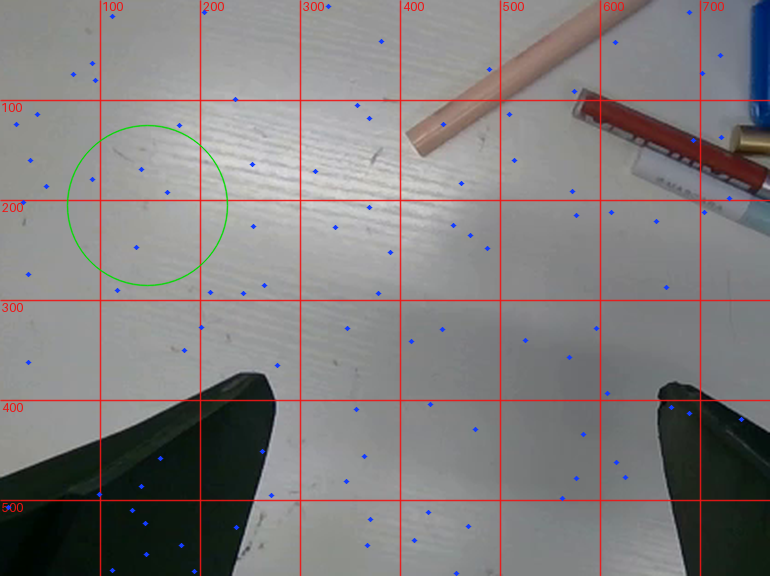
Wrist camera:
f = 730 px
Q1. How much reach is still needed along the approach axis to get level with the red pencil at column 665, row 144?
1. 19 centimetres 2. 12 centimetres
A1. 1

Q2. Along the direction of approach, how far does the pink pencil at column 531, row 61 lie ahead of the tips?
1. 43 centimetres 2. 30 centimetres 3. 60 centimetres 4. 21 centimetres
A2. 4

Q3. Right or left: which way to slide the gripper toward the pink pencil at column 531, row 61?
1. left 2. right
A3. 2

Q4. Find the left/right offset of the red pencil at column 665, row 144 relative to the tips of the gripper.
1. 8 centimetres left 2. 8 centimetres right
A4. 2

